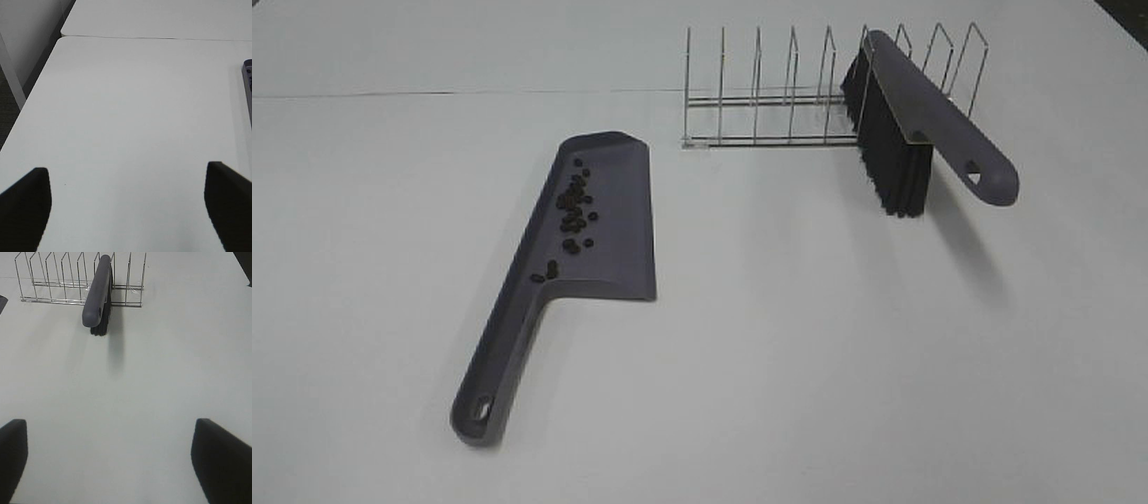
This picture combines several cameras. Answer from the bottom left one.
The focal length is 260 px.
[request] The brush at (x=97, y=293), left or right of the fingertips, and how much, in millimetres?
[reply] left 13mm
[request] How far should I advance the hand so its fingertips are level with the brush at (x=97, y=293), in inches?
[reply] approximately 14.5in
